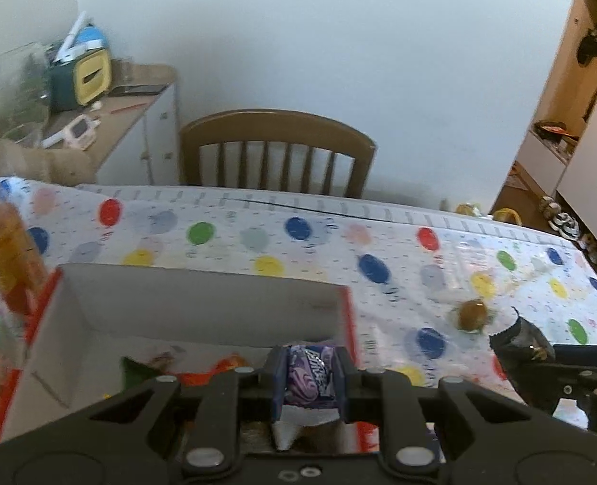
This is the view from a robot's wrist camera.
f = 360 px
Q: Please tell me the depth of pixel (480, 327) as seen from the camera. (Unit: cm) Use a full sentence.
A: In camera coordinates, pixel (480, 327) has a depth of 41.2 centimetres.
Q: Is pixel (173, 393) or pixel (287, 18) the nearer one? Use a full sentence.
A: Between pixel (173, 393) and pixel (287, 18), the one that comes first in depth is pixel (173, 393).
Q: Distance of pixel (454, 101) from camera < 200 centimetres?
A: Yes
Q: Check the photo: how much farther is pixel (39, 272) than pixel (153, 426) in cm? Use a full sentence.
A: In this image, pixel (39, 272) is behind pixel (153, 426) by roughly 26.5 centimetres.
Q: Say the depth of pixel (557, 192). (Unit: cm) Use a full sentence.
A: The z-distance from the camera to pixel (557, 192) is 218.6 centimetres.
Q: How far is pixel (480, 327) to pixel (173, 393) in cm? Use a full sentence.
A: Pixel (480, 327) and pixel (173, 393) sit about 43.1 centimetres from each other.
